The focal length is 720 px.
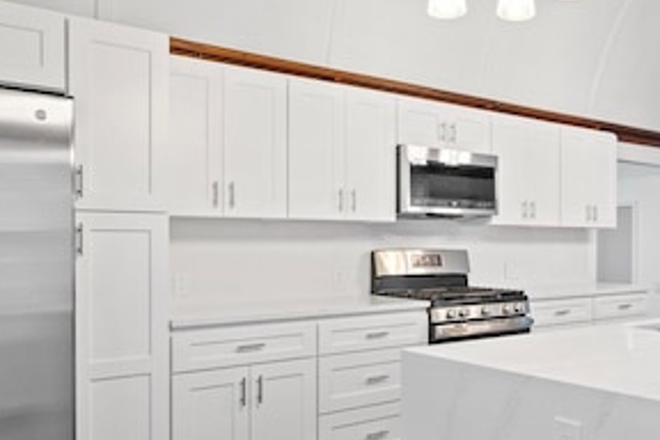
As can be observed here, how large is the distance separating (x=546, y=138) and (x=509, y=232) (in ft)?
2.54

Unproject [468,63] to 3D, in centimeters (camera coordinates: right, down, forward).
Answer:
(99, -110, 501)

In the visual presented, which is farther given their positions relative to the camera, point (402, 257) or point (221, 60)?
point (402, 257)

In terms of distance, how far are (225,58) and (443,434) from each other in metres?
2.66

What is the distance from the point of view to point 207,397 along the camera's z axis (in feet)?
11.4

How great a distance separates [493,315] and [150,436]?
6.97ft

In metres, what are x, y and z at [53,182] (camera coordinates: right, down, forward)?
(-1.01, -0.14, 2.96)

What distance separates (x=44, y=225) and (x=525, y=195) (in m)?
3.39

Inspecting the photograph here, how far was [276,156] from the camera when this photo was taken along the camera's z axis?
416cm

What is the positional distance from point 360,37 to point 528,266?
2270 mm

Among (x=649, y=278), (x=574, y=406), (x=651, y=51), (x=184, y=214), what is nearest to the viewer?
(x=574, y=406)

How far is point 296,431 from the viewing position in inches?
146

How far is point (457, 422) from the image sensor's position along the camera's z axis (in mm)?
2060

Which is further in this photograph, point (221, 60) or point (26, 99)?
point (221, 60)

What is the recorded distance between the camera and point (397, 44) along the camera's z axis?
4668 mm

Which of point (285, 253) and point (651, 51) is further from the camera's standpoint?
point (651, 51)

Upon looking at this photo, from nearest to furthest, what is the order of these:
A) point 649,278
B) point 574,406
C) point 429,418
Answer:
1. point 574,406
2. point 429,418
3. point 649,278

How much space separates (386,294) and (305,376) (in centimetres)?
114

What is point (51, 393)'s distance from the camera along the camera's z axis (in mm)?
2933

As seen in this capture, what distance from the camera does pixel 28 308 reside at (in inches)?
114

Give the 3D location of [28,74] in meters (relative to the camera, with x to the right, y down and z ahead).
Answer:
(-1.12, -0.55, 3.05)

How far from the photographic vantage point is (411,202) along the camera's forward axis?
4.58m

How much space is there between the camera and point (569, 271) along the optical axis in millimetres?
5802
